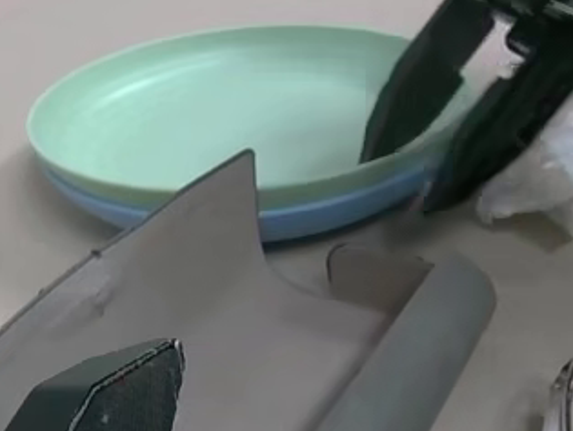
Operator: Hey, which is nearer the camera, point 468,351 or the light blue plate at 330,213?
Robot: Point 468,351.
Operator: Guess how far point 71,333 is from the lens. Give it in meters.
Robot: Roughly 0.19 meters.
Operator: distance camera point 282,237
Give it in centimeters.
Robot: Roughly 27 centimeters.
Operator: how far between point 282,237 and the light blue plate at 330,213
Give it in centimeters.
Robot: Roughly 2 centimeters.
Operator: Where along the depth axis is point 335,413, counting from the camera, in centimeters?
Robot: Roughly 18 centimeters.
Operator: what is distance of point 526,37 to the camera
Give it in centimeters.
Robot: Roughly 24 centimeters.
